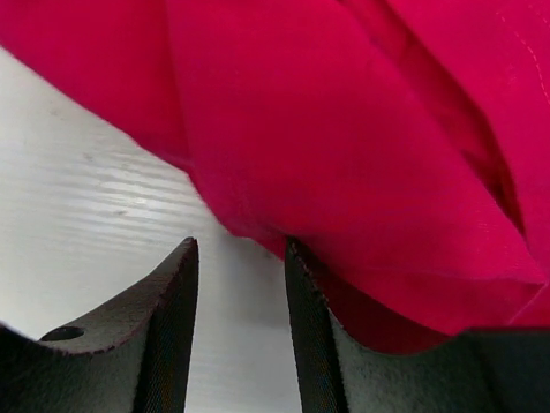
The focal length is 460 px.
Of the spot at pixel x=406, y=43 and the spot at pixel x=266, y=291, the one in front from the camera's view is the spot at pixel x=406, y=43.
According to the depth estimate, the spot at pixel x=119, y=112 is 14 centimetres from the camera.
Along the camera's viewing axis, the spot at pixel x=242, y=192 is 13 centimetres out.
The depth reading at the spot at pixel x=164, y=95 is 13 centimetres.
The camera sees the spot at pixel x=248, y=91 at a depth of 12 centimetres.
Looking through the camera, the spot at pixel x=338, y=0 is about 13 centimetres away.
